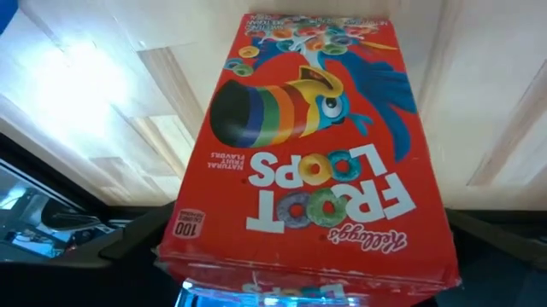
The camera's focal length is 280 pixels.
Distance between end-effector fingertips and the red cereal box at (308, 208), in cm? A rough figure will do. Answer in JSON.
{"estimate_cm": 4}
